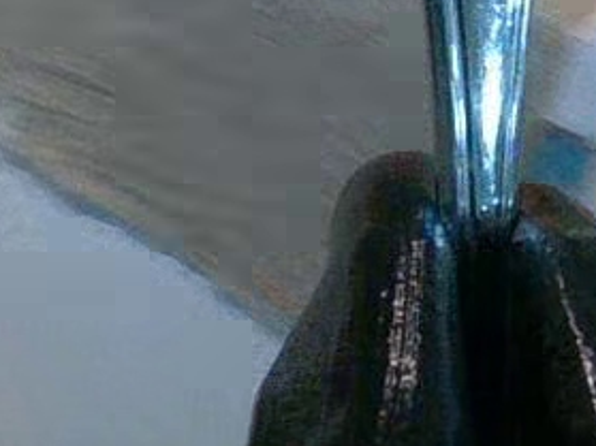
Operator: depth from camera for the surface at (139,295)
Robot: Approximately 19.3 in.
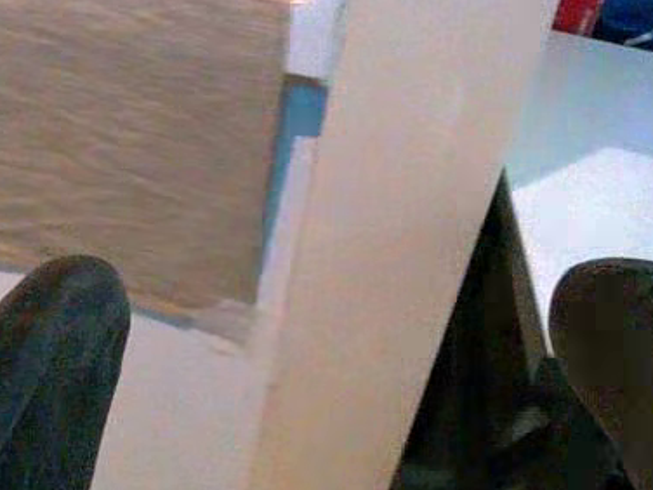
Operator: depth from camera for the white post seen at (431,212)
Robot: Approximately 14.4 in.
